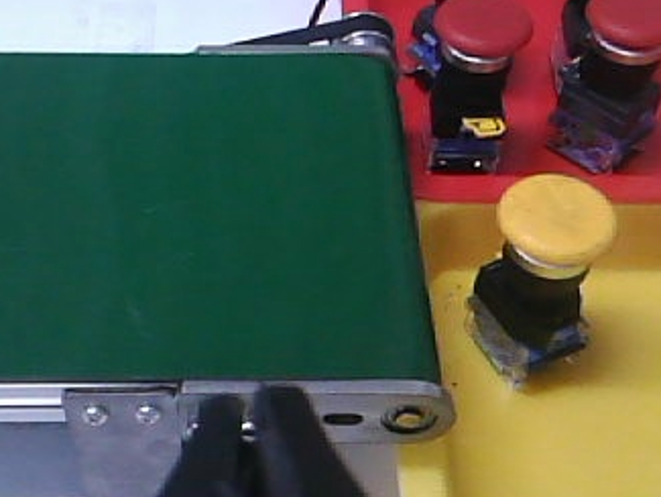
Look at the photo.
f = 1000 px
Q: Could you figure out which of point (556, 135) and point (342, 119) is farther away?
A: point (556, 135)
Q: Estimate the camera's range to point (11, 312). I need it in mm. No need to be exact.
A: 302 millimetres
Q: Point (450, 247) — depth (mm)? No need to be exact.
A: 406 millimetres
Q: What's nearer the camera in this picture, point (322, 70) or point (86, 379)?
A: point (86, 379)
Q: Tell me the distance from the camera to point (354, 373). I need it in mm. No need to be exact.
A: 297 millimetres
